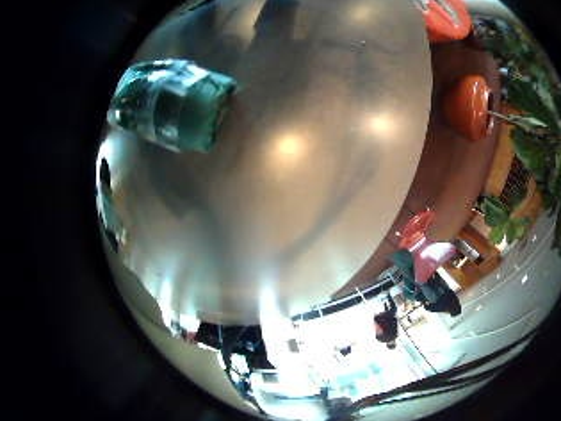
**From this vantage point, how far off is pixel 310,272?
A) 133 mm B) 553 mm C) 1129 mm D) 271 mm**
A)

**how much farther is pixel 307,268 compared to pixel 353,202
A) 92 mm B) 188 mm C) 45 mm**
C)

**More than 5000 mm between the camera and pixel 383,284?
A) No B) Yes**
A)

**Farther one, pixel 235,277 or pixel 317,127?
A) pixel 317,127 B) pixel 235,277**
B)

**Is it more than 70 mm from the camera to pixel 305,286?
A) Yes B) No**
A)

